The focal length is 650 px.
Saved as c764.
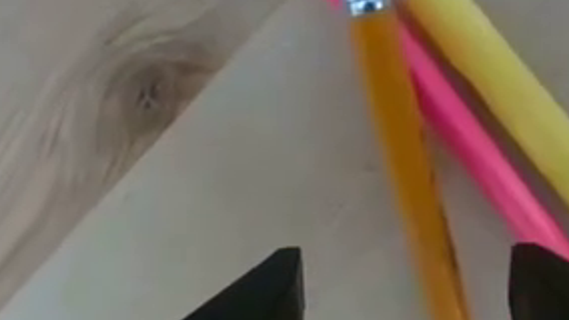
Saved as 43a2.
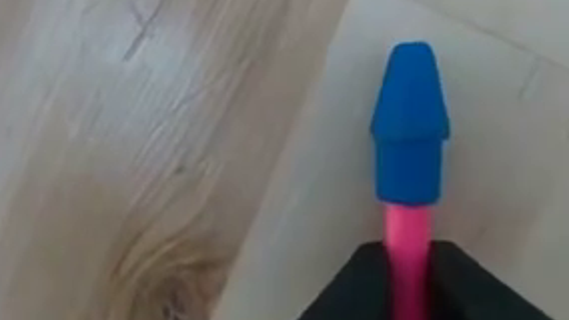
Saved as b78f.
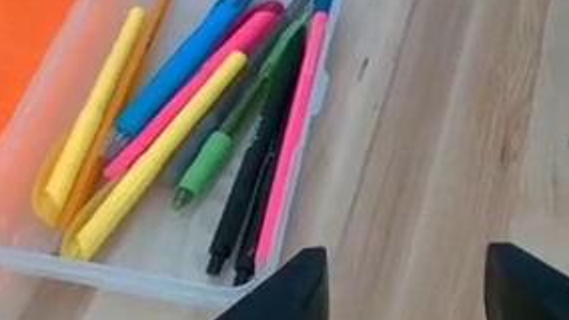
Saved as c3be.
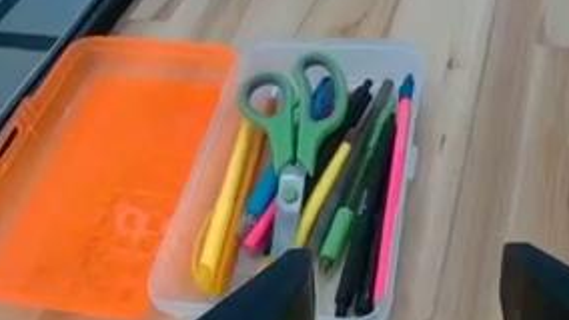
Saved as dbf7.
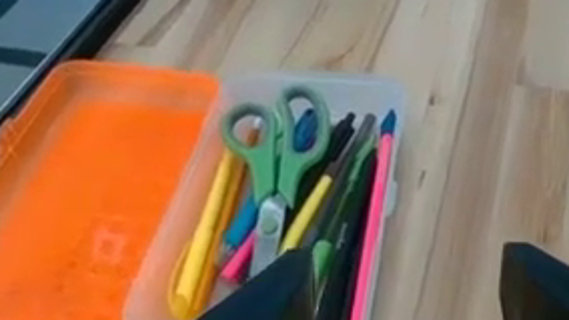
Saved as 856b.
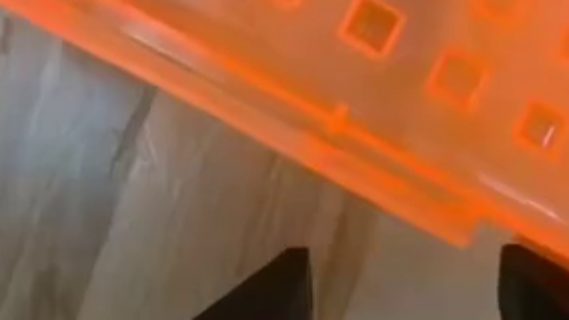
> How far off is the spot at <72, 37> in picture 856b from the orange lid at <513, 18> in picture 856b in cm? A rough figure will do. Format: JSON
{"estimate_cm": 8}
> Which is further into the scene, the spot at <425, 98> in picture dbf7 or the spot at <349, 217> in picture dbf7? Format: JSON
{"estimate": "spot at <425, 98> in picture dbf7"}
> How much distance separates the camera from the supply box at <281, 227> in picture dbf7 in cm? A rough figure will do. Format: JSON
{"estimate_cm": 40}
